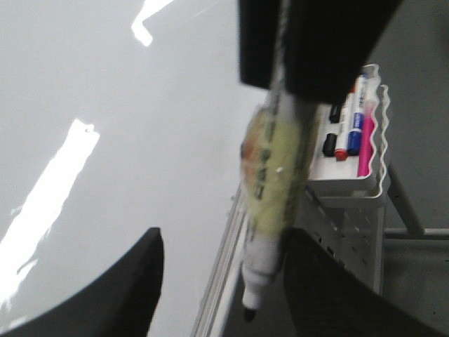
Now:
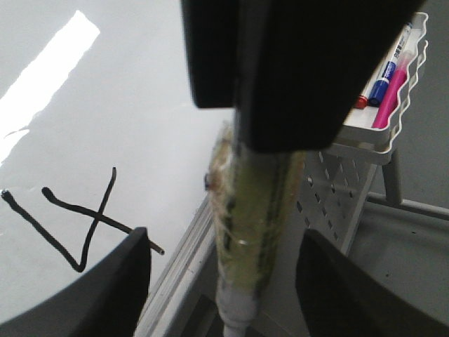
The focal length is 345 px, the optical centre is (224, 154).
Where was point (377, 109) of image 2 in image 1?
[357, 158]
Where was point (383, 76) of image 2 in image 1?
[354, 127]
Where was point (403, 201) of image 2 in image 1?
[426, 230]
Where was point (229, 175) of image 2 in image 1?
moved
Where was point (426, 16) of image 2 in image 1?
[375, 66]
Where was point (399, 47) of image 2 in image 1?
[361, 98]
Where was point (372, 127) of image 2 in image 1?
[357, 176]
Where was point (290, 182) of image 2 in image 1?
moved
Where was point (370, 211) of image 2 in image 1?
[397, 249]
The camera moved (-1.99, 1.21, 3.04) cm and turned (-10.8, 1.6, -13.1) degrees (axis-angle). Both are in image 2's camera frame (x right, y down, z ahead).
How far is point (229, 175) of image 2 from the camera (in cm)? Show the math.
In image 1: it moved, so can't triangulate
Depth by eye ≈ 8.2 cm
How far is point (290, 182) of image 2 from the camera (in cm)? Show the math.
In image 1: it moved, so can't triangulate
Depth by eye ≈ 8.0 cm
